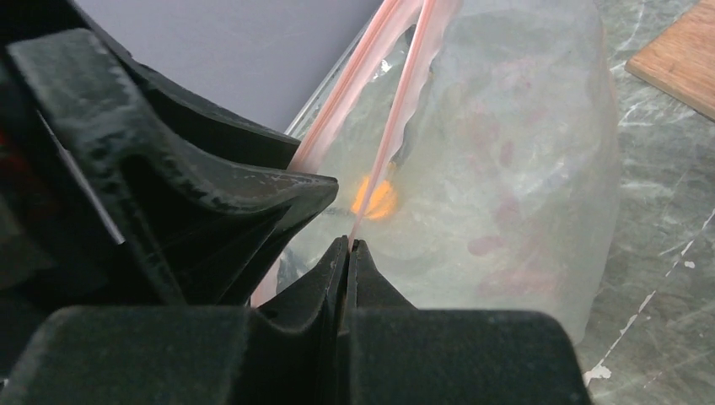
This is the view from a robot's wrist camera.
(1) What's the distance to the spot at pixel column 240, row 168 from the camera position? Tell me briefly.
Solution: About 9.7 cm.
(2) Which one's further back, the spot at pixel column 677, row 177 or the spot at pixel column 104, row 340? Tell me briefly.
Solution: Farther: the spot at pixel column 677, row 177
(3) how far behind the spot at pixel column 628, row 337, depth-wise, is the spot at pixel column 628, row 88? Answer in a sentence.
Solution: Depth difference is 7.0 cm.
(4) Report the depth value at the spot at pixel column 214, row 364. Tell me briefly.
Solution: 3.1 cm.
(5) Checking: how far is the spot at pixel column 330, row 282 from my camera right now? Answer in a sentence.
Solution: I'd say 9.7 cm.
(6) What distance is there between the spot at pixel column 677, row 177 and the spot at pixel column 104, row 340? Tell me briefly.
Solution: 46.2 cm
(7) Straight-line distance, the spot at pixel column 330, row 282 to the spot at pixel column 628, row 337? Tell me briefly.
Solution: Estimated: 35.8 cm.
